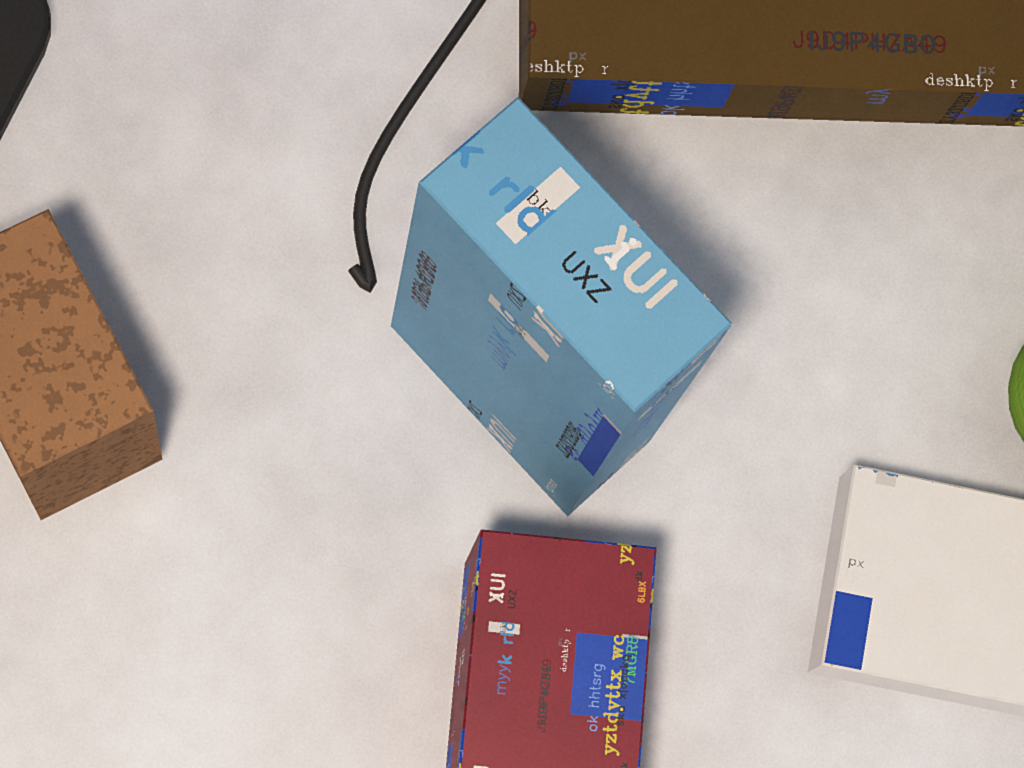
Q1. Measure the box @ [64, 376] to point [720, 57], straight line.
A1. approximately 26.4 centimeters

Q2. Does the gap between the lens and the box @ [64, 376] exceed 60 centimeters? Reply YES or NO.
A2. YES

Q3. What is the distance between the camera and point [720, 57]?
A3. approximately 96.6 centimeters

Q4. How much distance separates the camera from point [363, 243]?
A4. approximately 97.3 centimeters

